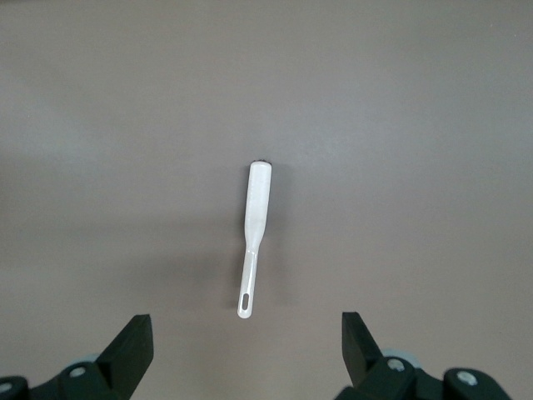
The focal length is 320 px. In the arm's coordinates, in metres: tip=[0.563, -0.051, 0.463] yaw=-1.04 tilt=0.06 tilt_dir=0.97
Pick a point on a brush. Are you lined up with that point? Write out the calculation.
Brush: at (254, 222)
Spot straight below the gripper: (266, 218)
Gap right in the picture ≈ -0.022 m
Gap up in the picture ≈ -0.003 m
Picture right, in the arm's axes = (cos(yaw), sin(yaw)) = (cos(-1.04), sin(-1.04)) = (0.506, -0.862)
Picture up, in the arm's axes = (-sin(yaw), cos(yaw)) = (0.862, 0.506)
Move = gap right × picture right + gap up × picture up = -0.022 × (0.506, -0.862) + (-0.003) × (0.862, 0.506) = (-0.014, 0.017) m
Target = tip + move = (0.563, -0.051) + (-0.014, 0.017) = (0.549, -0.034) m
Distance to move = √((-0.014)² + 0.017²) = 0.022 m
Lined up (within 0.02 m)? 0.022 ≥ 0.02, so no
